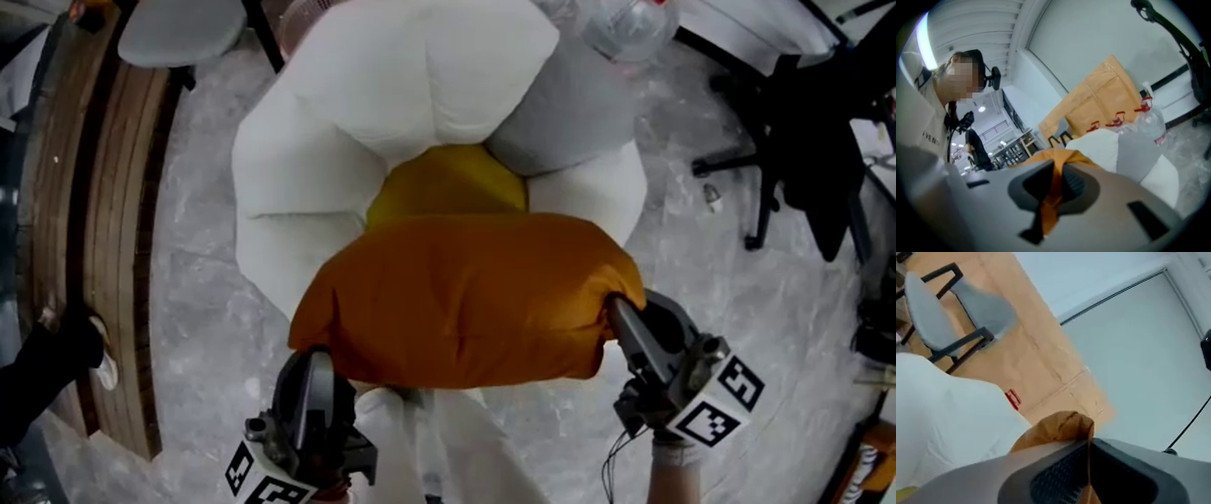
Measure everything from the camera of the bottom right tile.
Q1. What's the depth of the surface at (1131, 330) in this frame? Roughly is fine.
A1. About 1.3m.

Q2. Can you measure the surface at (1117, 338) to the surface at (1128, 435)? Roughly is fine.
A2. About 0.9m.

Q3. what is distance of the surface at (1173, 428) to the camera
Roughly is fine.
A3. About 1.4m.

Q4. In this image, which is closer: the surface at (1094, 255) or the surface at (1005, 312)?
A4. The surface at (1005, 312).

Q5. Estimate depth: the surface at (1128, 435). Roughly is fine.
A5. About 1.3m.

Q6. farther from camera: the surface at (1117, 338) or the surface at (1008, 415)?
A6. The surface at (1117, 338).

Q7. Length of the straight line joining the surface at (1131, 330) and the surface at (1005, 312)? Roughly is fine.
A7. About 1.1m.

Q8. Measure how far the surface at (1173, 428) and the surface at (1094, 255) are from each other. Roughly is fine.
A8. About 2.0m.

